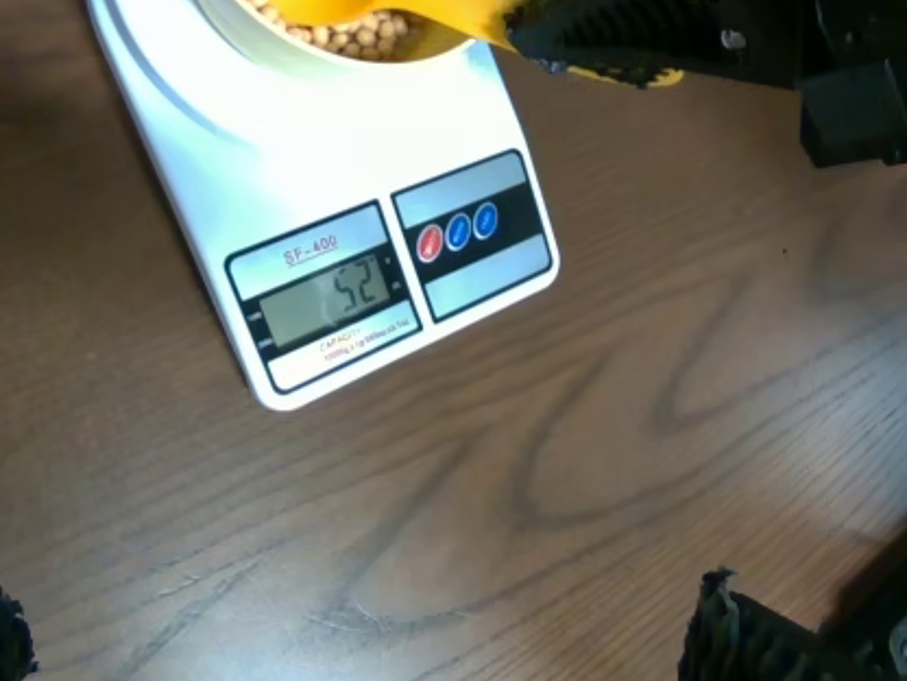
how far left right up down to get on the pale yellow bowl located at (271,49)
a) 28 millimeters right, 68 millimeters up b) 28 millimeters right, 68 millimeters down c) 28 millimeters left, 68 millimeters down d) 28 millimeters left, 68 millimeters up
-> d)
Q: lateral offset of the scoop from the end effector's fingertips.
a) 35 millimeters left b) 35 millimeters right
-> b)
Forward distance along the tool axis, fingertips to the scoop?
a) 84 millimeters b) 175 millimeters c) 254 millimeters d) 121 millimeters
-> b)
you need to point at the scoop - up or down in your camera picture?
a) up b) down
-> a)
